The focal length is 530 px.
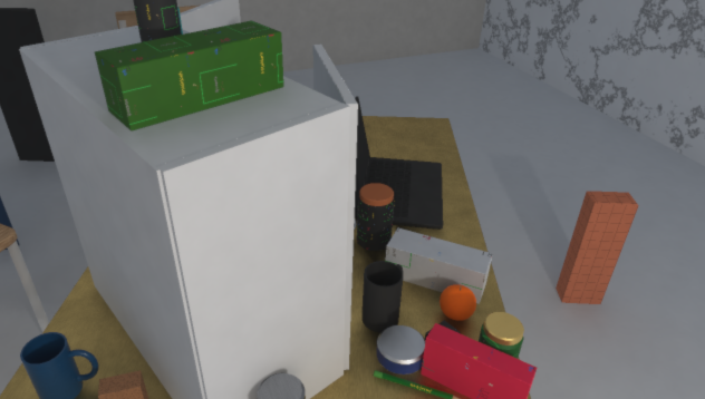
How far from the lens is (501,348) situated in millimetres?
852

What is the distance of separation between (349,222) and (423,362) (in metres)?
0.310

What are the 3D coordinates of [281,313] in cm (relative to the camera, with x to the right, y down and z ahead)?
(-9.5, 15.4, 71.0)

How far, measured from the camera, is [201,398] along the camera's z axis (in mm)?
689

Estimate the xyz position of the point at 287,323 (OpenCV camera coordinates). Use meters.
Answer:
(-0.090, 0.171, 0.728)

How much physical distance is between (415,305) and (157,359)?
0.482m

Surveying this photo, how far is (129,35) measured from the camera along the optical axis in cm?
85.1

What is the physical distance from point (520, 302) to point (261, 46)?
1.643 m

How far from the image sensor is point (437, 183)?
4.585 feet

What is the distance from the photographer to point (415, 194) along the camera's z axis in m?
1.350

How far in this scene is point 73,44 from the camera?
2.650 feet

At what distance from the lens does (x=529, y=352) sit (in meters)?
1.792

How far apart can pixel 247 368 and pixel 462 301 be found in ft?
1.424

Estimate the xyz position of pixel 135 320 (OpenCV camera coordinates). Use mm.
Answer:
(-352, 197, 847)

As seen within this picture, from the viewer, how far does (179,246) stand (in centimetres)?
54.2

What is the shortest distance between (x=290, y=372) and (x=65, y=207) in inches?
80.88

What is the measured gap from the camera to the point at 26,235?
2.226 metres
